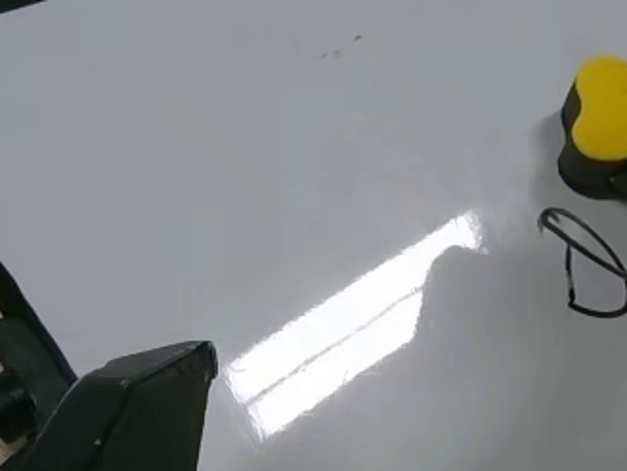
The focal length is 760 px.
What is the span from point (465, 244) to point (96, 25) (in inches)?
4.38

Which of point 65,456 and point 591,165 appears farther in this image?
point 591,165

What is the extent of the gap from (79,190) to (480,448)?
112mm

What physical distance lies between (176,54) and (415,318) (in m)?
0.094

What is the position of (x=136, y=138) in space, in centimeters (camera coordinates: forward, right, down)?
(19.4, -4.3, -2.3)

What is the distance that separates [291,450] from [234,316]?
3.4 centimetres

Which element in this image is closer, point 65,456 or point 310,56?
point 65,456

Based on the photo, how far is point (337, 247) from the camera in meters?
0.191

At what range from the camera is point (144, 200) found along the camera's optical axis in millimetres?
187

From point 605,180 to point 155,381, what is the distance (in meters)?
0.162

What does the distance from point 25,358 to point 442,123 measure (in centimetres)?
12.6

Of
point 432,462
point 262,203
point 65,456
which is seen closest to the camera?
point 65,456

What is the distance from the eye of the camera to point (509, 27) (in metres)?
0.244

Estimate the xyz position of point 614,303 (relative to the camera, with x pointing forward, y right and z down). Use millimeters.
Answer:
(200, 83, 19)

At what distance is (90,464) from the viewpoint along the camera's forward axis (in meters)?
0.068

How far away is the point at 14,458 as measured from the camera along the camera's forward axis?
2.81 inches

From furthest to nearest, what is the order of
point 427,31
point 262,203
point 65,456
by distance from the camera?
point 427,31
point 262,203
point 65,456

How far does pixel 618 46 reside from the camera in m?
0.251

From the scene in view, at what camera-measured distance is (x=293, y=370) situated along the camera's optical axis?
173 mm

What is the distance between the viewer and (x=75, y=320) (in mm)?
169

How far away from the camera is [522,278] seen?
0.649 feet

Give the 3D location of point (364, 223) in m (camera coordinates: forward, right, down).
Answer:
(0.196, 0.013, -0.003)
